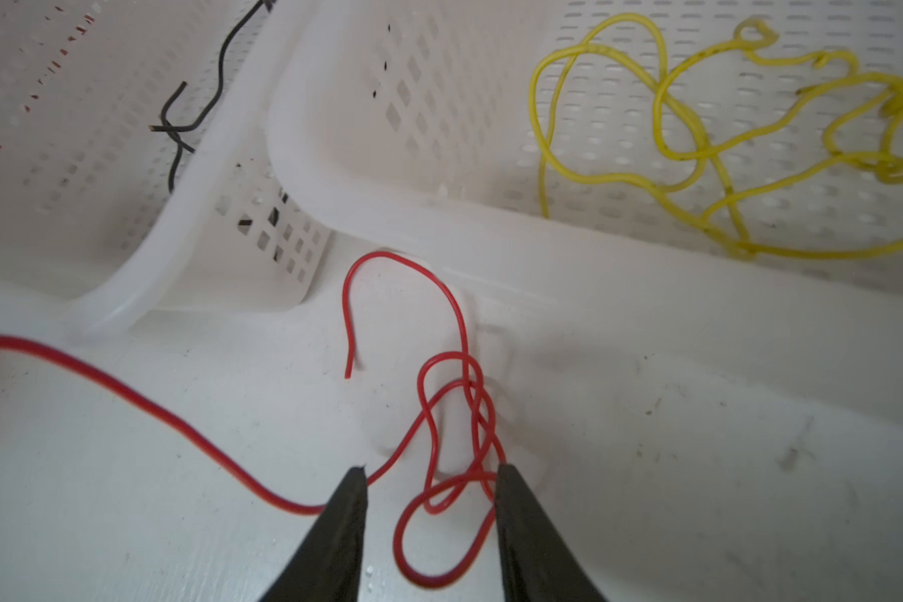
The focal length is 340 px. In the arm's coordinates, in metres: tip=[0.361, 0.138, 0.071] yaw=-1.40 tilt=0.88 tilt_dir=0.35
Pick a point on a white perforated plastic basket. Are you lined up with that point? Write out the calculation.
White perforated plastic basket: at (403, 144)
Spot straight below the gripper: (456, 469)
Offset right in the image ≈ -0.006 m
Offset up in the image ≈ 0.106 m
Image right, in the arm's axes = (cos(yaw), sin(yaw)) = (cos(-1.40), sin(-1.40)) = (0.170, -0.985)
Image up, in the arm's axes = (-sin(yaw), cos(yaw)) = (0.985, 0.170)
Move = offset right * image right + offset up * image up = -0.006 * (0.170, -0.985) + 0.106 * (0.985, 0.170) = (0.103, 0.024) m
Target = tip + move = (0.361, 0.138) + (0.103, 0.024) = (0.464, 0.162) m
Distance to move = sqrt(0.103^2 + 0.024^2) = 0.106 m
Lined up (within 0.02 m)? 0.106 >= 0.02, so no
